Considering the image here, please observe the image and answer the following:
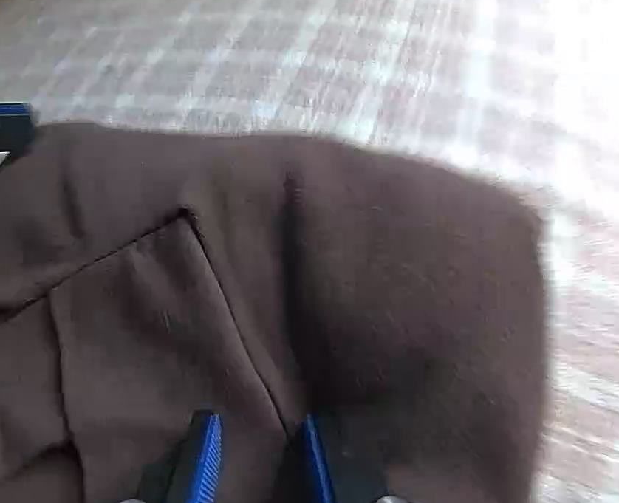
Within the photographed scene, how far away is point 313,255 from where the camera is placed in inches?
5.21

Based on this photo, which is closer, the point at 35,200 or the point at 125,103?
the point at 35,200

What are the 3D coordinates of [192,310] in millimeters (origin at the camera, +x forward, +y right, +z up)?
(131, -35, -17)

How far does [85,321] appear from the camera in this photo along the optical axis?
0.455 feet

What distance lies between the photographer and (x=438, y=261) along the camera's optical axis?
128 mm

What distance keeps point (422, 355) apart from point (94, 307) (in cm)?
10.6

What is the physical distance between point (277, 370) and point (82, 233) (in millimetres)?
86

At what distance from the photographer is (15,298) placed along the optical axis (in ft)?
0.475

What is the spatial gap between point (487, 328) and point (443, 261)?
2.3 centimetres

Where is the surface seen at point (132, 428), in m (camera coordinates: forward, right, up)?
(0.123, -0.053, -0.053)

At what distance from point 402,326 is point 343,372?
0.82 inches

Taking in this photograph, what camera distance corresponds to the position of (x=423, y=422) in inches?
4.51

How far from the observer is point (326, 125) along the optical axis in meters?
0.245

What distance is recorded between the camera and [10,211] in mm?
158

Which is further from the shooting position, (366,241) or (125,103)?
(125,103)

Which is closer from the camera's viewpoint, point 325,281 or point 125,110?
point 325,281

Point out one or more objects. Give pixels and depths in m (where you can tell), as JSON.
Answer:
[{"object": "brown fleece garment", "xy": [260, 272], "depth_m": 0.135}, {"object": "checked cover", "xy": [332, 35]}]

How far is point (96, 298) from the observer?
0.141 m
